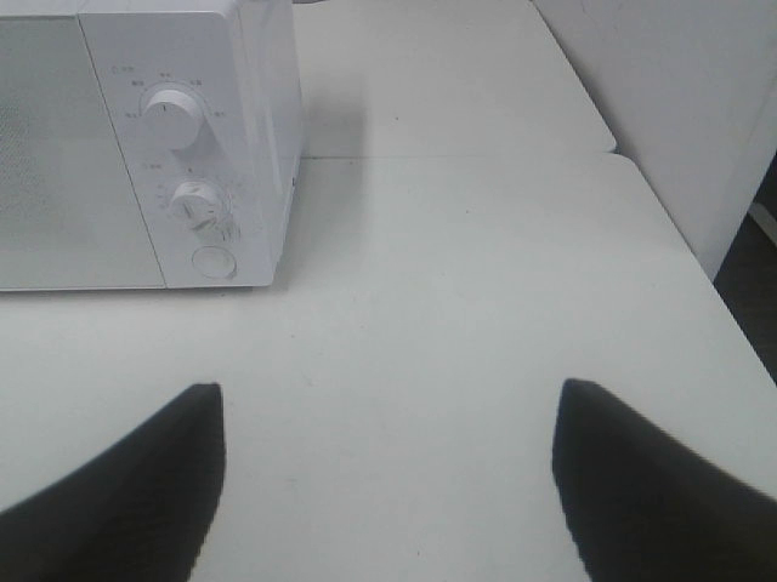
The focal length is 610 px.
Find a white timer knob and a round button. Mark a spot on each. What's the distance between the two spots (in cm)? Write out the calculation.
White timer knob: pixel (174, 115), depth ≈ 40.6 cm
Round button: pixel (214, 261), depth ≈ 51.3 cm
Offset in the image plane ≈ 9.6 cm
Depth offset = 51.3 - 40.6 = 10.7 cm
Total distance = sqrt(offset in the image plane^2 + depth offset^2) = sqrt(9.6^2 + 10.7^2) = 14.4 cm
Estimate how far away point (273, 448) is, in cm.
43.1
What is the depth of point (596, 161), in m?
0.721
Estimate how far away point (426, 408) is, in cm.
45.5
